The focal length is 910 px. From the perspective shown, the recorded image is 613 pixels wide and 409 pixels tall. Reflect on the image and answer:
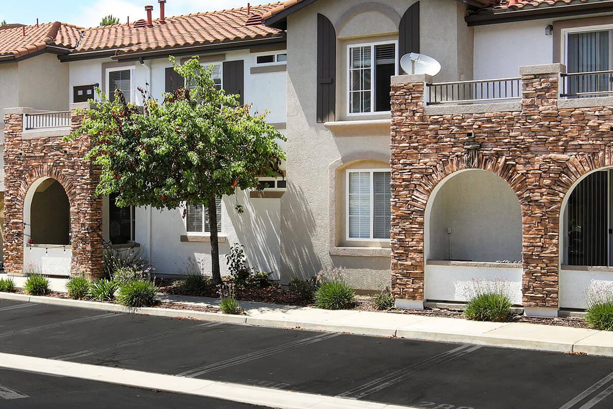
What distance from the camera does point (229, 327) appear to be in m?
18.1

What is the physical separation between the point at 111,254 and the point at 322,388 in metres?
12.1

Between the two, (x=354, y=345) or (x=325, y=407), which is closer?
(x=325, y=407)

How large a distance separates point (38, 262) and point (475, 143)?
12.6 m

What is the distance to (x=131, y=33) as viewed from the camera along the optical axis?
2831 centimetres

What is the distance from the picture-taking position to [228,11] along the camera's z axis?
1137 inches

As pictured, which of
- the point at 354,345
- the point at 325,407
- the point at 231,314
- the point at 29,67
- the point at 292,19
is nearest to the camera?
the point at 325,407

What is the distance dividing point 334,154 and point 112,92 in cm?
792

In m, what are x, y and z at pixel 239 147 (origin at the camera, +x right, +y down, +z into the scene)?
(-1.51, -1.28, 20.49)

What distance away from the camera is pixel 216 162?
798 inches

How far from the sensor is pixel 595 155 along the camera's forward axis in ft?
58.2

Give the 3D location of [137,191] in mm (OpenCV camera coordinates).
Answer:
(-3936, -294, 21033)

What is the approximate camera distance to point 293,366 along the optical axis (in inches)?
568

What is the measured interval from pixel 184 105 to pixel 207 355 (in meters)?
7.25

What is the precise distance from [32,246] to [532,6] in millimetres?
14334

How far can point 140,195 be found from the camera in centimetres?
2110

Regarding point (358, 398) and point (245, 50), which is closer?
point (358, 398)

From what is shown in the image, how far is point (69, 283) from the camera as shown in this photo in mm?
21867

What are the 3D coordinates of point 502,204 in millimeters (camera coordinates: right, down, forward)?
(4267, 0, 20296)

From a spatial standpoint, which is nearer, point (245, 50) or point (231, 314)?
point (231, 314)

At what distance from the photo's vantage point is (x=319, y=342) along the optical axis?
646 inches

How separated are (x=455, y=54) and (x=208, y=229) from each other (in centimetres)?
817

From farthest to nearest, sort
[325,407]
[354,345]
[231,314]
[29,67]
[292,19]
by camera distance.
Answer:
[29,67] > [292,19] > [231,314] > [354,345] > [325,407]
